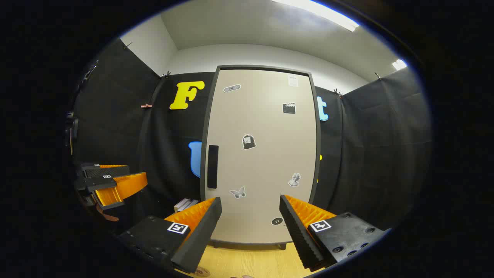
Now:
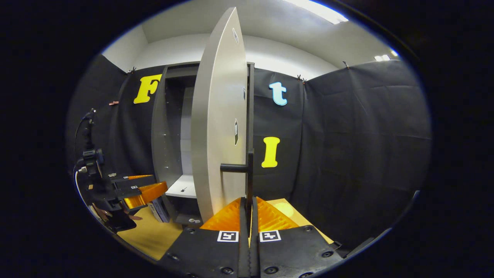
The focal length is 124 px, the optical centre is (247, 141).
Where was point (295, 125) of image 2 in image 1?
[336, 140]
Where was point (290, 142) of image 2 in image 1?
[330, 158]
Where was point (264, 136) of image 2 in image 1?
hidden
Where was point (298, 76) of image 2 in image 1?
[335, 90]
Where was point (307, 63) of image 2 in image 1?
[340, 77]
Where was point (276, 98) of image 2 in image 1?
[319, 113]
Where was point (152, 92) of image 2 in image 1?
[190, 99]
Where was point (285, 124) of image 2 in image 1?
[326, 141]
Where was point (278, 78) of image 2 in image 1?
[317, 92]
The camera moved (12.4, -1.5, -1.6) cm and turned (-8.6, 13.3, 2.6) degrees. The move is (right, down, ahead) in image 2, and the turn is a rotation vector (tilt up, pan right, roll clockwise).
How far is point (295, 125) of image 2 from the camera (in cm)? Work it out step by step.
Same point in image 1: (336, 140)
Lens distortion: too large to triangulate
Depth: about 104.2 cm
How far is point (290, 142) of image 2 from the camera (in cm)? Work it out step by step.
Same point in image 1: (330, 158)
Lens distortion: too large to triangulate
Depth: about 104.3 cm
